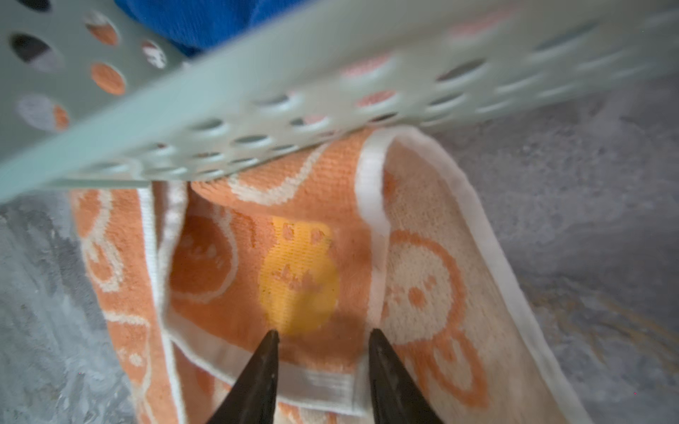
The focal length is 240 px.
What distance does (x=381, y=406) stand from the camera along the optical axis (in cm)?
7.7

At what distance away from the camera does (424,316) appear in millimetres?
92

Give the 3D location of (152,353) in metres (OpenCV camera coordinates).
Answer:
(-0.078, 0.063, 0.109)

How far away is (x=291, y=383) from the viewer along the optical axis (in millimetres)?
99

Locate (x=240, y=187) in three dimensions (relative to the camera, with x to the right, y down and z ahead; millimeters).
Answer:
(-28, -6, 81)

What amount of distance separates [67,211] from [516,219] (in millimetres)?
276

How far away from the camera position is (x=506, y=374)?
0.08 m

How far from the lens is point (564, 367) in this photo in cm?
8.1

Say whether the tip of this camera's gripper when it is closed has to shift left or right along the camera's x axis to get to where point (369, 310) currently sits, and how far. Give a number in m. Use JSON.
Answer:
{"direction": "right", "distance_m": 0.020}

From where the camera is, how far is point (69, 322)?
0.18 m

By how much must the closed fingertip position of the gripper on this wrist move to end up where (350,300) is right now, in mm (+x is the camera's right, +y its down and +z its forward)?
(12, -14, 6)

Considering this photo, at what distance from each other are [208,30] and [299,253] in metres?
0.09

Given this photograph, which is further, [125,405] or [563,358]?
[125,405]

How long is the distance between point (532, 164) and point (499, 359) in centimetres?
6.5

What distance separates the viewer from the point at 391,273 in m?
0.10

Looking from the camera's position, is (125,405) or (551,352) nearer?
(551,352)

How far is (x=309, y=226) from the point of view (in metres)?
0.10

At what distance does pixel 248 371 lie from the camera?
2.83 inches

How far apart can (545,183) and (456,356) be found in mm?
66

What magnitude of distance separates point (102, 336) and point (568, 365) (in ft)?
0.85

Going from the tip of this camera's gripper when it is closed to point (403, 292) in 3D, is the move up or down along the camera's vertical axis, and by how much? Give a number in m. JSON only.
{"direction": "up", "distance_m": 0.019}

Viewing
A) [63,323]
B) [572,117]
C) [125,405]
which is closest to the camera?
[572,117]

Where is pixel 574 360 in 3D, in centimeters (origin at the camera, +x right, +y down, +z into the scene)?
(8.5, 4.8, 8.0)

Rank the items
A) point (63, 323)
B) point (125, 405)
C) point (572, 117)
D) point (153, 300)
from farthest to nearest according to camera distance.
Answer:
point (63, 323) → point (125, 405) → point (153, 300) → point (572, 117)

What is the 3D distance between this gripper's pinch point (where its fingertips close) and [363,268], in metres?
0.03

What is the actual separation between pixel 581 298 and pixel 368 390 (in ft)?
0.27
